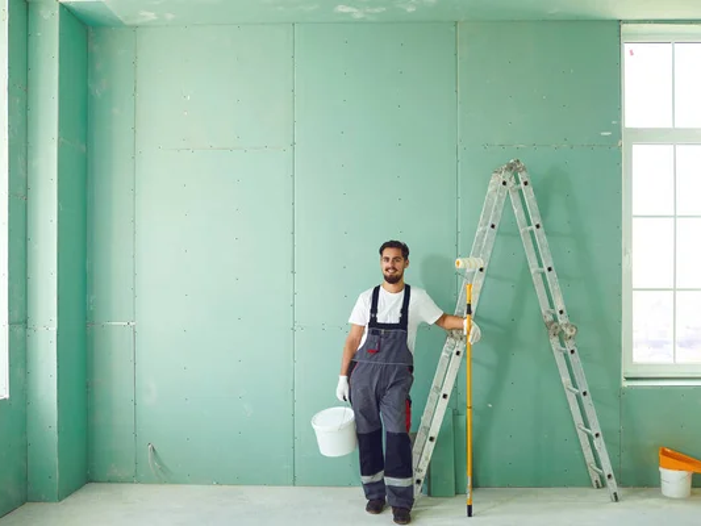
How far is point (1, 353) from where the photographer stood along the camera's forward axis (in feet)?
10.0

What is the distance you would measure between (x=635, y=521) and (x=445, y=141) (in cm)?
247

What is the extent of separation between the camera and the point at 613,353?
3386 mm

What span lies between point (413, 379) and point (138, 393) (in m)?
1.82

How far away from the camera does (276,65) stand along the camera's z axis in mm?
3484

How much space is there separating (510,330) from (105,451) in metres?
2.79

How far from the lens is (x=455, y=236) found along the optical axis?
11.2 ft

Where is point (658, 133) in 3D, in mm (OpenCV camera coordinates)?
(2059, -867, 3505)

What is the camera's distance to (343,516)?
118 inches

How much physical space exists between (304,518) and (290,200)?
1.92 m

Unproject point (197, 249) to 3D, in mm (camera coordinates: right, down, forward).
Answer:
(-1014, -92, 3501)

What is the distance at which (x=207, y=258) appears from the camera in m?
3.50

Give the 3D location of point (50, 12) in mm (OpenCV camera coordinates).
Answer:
(-1835, -1533, 3228)

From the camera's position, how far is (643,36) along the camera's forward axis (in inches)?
139

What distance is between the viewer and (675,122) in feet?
11.6

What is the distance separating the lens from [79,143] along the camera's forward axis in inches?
136

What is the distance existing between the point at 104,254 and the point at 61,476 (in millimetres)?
1398

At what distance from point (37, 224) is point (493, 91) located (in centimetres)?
298
